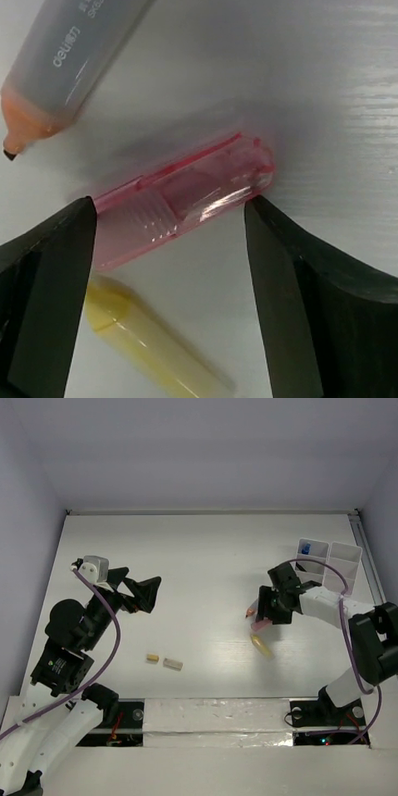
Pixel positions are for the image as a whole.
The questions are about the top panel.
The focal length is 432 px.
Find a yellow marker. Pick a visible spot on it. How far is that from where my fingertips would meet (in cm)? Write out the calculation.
Where the fingertips would meet: at (170, 205), depth ≈ 14.9 cm
Yellow marker: at (151, 344), depth ≈ 18.9 cm
Ahead = object depth - fingertip depth = 18.9 - 14.9 = 4.0 cm
Right of the fingertips ≈ -0.9 cm
Down from the fingertips ≈ 6.7 cm
Distance = √(ahead² + right² + down²) = √(4.0² + (-0.9)² + 6.7²) = 7.9 cm
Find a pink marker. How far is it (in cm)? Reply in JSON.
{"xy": [183, 199], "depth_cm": 15.0}
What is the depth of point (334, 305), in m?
0.062
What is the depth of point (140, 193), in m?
0.154
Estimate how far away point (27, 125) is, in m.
0.140
